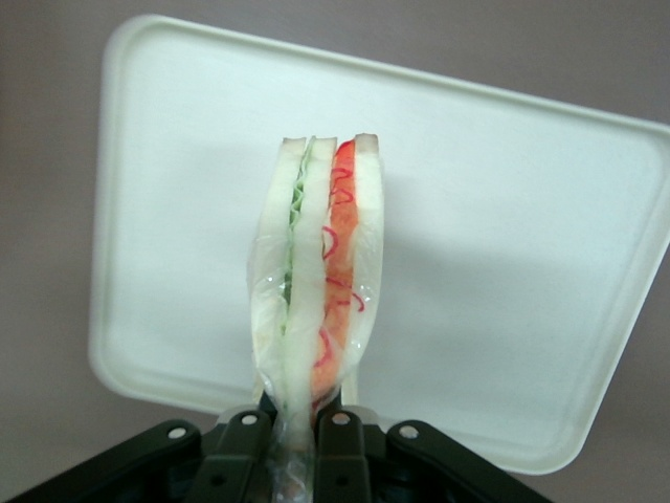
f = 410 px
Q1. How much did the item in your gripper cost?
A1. I can't tell its price from the photo.

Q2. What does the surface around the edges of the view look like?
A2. It is a plain, greyish-brown surface.

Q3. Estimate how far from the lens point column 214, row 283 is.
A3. 0.297 m.

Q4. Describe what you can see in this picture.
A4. My black gripper is holding a wrapped sandwich with green and orange-red fillings above a pale tray on a greyish-brown surface.

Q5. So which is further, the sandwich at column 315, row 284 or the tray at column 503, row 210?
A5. The tray.

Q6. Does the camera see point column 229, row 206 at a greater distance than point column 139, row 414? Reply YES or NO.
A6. NO.

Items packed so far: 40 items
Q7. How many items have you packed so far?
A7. I have packed 40 items so far.

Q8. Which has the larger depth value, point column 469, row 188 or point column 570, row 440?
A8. Point column 570, row 440.

